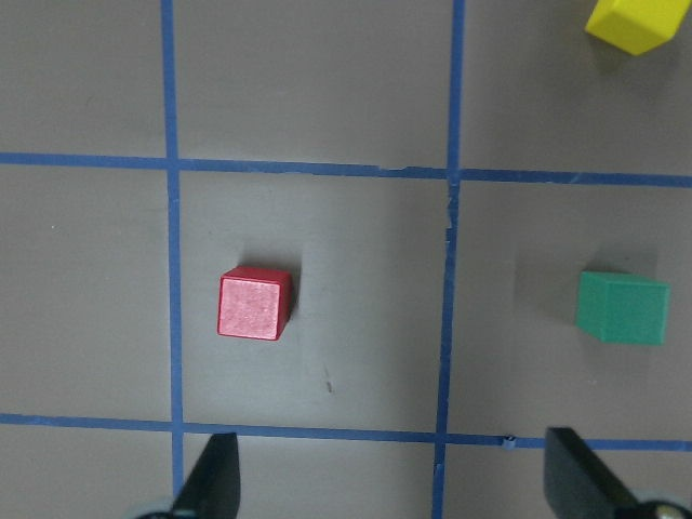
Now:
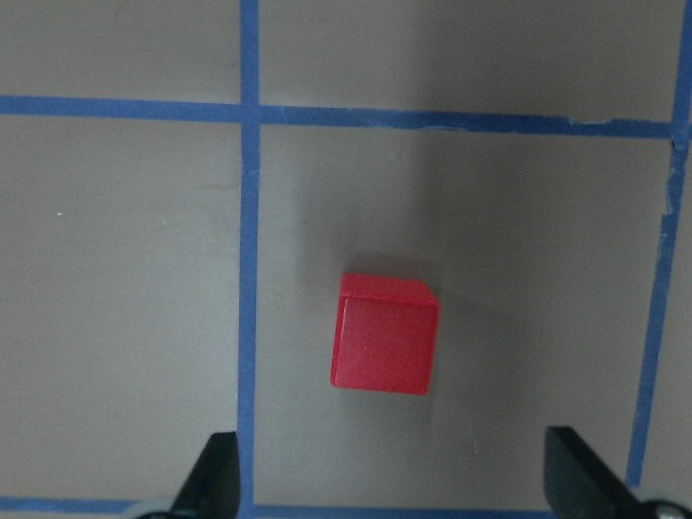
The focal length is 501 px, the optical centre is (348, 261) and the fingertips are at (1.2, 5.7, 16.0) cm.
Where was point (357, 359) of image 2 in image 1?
[233, 318]
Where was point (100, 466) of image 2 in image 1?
[80, 394]
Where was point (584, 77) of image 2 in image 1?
[387, 140]
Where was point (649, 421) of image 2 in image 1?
[450, 370]
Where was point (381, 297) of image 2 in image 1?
[247, 278]
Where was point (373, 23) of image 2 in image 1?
[250, 107]
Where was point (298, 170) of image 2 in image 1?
[204, 199]
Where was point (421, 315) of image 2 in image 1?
[274, 290]
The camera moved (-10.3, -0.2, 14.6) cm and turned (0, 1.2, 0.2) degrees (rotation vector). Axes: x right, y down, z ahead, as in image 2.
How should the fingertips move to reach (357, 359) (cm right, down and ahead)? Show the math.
Same point in image 1: (233, 318)
Lens distortion: small
With the camera's turn undone = (233, 318) rotated by (0, -1.2, -0.2) degrees = (222, 319)
Shift in x = 222 - 357 = -135 px
Pixels from centre = 222 - 348 = -126 px
Depth = (focal length * move right - pixels from centre * move ahead) / shift = (501 * (-10.3) - (-126) * 14.6) / (-135) = (-5160.3 - (-1839.6)) / (-135) = -3320.7 / (-135) = 24.6 cm
Right of the camera = (x - centre x) * depth / focal length = (357 - 348) * 24.6 / 501 = 0.4 cm
Down from the camera = (y - centre y) * depth / focal length = (359 - 261) * 24.6 / 501 = 4.8 cm
From the fingertips = (right, down, depth) - fingertips = (0.4, 4.8, 24.6) - (1.2, 5.7, 16.0) = (-0.8, -0.9, 8.6) cm
Would closing now pinch that exact spot? no
